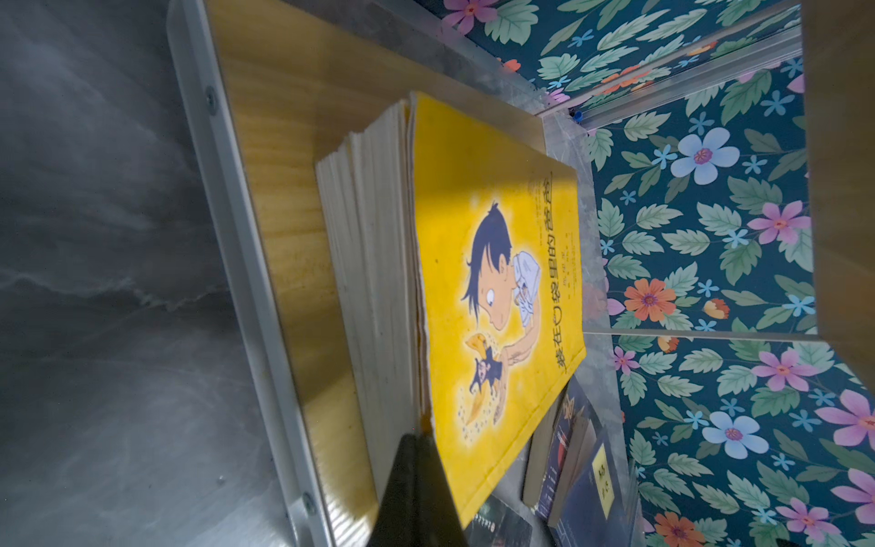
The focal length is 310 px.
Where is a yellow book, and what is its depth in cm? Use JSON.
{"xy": [451, 208], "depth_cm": 10.6}
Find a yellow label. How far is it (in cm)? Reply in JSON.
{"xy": [599, 462], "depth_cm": 35.7}
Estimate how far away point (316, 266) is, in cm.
10.9
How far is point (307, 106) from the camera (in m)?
0.11
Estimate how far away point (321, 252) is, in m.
0.11
